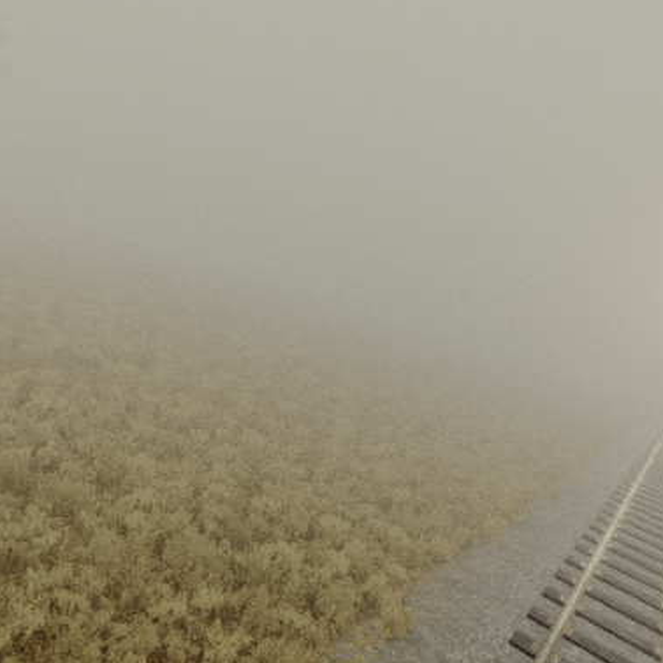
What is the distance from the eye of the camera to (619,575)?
1183cm

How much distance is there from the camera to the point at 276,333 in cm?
3232

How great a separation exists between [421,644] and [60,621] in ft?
15.2

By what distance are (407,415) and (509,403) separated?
1425cm

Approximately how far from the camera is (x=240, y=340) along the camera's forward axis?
1062 inches

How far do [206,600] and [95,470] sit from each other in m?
4.13

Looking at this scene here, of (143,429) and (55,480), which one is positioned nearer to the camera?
(55,480)

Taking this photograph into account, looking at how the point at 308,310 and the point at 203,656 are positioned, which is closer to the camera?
the point at 203,656

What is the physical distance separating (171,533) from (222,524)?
92cm

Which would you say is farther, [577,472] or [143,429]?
[577,472]

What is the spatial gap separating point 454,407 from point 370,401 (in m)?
6.78

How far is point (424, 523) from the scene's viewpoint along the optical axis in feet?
39.6

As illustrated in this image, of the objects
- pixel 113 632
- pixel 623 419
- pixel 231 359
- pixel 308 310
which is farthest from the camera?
pixel 308 310

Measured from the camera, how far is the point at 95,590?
720 centimetres

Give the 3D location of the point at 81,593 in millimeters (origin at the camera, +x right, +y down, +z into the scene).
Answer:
(-3161, 3343, 7079)

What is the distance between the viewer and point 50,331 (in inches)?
721

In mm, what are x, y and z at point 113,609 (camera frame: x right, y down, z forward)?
(-2661, 3417, 6819)

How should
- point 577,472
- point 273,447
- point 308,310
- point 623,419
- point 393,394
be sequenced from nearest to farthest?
point 273,447 < point 577,472 < point 393,394 < point 623,419 < point 308,310

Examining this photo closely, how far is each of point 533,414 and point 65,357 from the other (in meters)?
26.2
